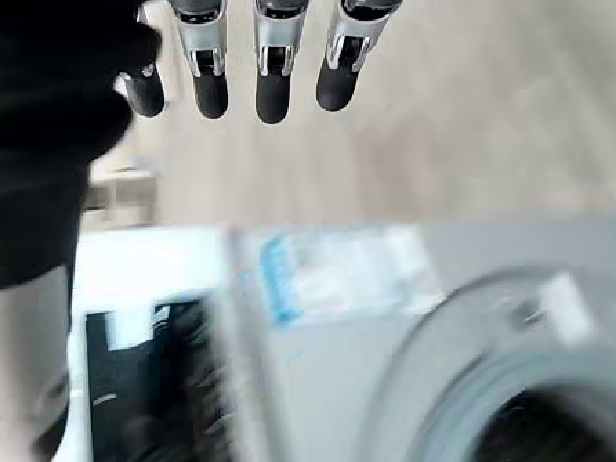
Is pixel (x=474, y=2) more distant from the camera than 170 cm?
=> no
Is pixel (x=205, y=237) farther from the camera than pixel (x=212, y=51), or is it the other way around?
=> pixel (x=205, y=237)
Tell me which of pixel (x=491, y=75) and pixel (x=61, y=314) sits nearer to the lens.
=> pixel (x=61, y=314)
Distance of pixel (x=423, y=306) from the lens? Use cm.
=> 39.0 cm
